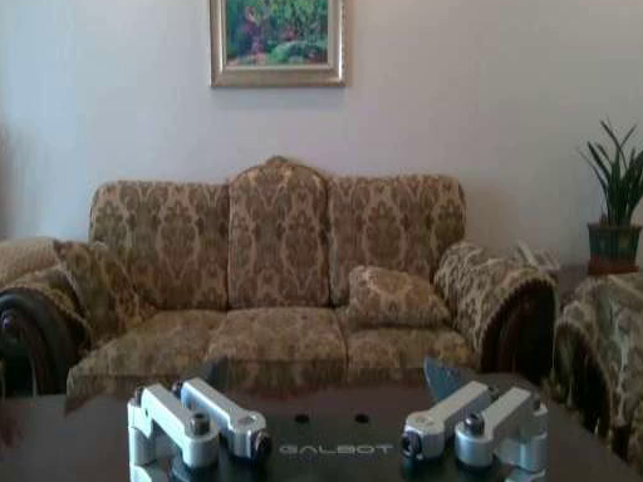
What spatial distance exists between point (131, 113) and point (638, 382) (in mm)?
2543

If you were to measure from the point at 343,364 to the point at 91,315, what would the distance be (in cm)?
105.4

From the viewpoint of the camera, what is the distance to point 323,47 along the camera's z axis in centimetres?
241.9

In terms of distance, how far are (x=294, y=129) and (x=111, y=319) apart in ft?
4.273

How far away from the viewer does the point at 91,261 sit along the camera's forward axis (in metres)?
1.700

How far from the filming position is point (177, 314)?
6.554ft

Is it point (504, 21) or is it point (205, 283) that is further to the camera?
point (504, 21)

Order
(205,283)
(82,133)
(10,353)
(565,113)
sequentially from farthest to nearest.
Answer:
(565,113)
(82,133)
(205,283)
(10,353)

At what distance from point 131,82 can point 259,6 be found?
0.833 metres

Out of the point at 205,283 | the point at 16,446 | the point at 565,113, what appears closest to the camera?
the point at 16,446

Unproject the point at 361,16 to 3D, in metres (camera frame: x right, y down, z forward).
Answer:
(0.233, -1.009, 2.437)

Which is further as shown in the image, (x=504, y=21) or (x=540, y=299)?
(x=504, y=21)

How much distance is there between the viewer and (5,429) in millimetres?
969

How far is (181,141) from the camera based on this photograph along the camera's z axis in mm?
2405

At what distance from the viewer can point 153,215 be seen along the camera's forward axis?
6.948 feet

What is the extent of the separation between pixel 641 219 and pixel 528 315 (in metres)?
1.659

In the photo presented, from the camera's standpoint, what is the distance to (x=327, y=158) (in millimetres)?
2493

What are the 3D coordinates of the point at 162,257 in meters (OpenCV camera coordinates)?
(-0.839, 0.066, 2.100)

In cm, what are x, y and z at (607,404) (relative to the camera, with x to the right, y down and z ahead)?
(95.9, 41.3, 141.3)

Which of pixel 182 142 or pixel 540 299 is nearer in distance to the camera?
pixel 540 299

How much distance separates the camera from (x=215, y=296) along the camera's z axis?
2.118 meters

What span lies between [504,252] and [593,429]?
1181 mm

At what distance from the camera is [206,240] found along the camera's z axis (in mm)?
2145
